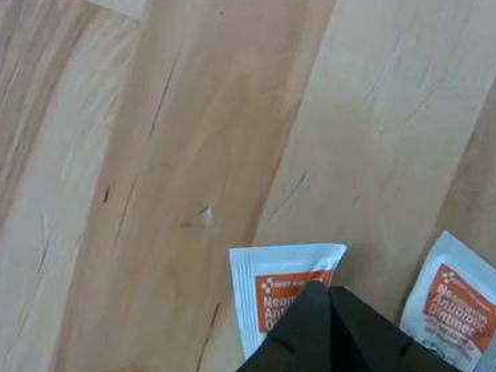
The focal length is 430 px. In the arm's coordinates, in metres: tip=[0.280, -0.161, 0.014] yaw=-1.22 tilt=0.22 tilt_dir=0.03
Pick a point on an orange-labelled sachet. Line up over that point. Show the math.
Orange-labelled sachet: pixel (456, 304)
Spot straight below the gripper: (327, 294)
Error right in the picture ≈ 0.033 m
Error up in the picture ≈ -0.002 m
Picture right, in the arm's axes = (cos(yaw), sin(yaw)) = (cos(-1.22), sin(-1.22)) = (0.344, -0.939)
Picture up, in the arm's axes = (-sin(yaw), cos(yaw)) = (0.939, 0.344)
Move = error right × picture right + error up × picture up = 0.033 × (0.344, -0.939) + (-0.002) × (0.939, 0.344) = (0.009, -0.032) m
Goal = tip + move = (0.280, -0.161) + (0.009, -0.032) = (0.289, -0.193) m
Length of the move = √(0.009² + (-0.032)²) = 0.033 m
Already lined up (within 0.02 m)? 0.033 ≥ 0.02, so no
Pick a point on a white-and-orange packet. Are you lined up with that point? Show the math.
White-and-orange packet: pixel (269, 278)
Spot straight below the gripper: (327, 294)
Error right in the picture ≈ -0.015 m
Error up in the picture ≈ 0.005 m
Picture right, in the arm's axes = (cos(yaw), sin(yaw)) = (cos(-1.22), sin(-1.22)) = (0.344, -0.939)
Picture up, in the arm's axes = (-sin(yaw), cos(yaw)) = (0.939, 0.344)
Move = error right × picture right + error up × picture up = -0.015 × (0.344, -0.939) + 0.005 × (0.939, 0.344) = (0.000, 0.016) m
Goal = tip + move = (0.280, -0.161) + (0.000, 0.016) = (0.280, -0.145) m
Length of the move = √(0.000² + 0.016²) = 0.016 m
Lined up (within 0.02 m)? 0.016 < 0.02, so yes
